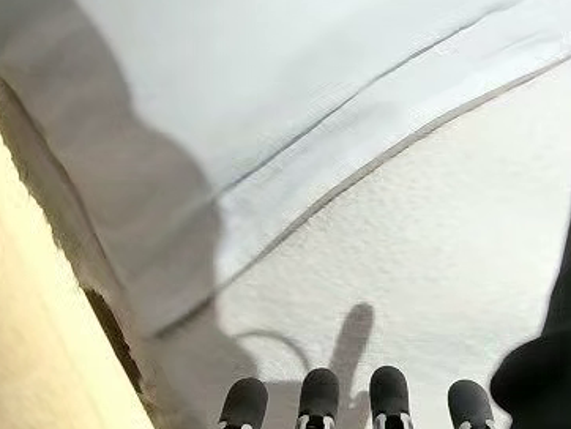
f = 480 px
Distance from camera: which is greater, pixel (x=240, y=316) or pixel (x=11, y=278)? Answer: pixel (x=11, y=278)
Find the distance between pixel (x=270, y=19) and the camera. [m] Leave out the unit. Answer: 0.348
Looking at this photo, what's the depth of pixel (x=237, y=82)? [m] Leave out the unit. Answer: 0.335
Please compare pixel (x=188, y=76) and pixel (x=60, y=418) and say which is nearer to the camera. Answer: pixel (x=188, y=76)
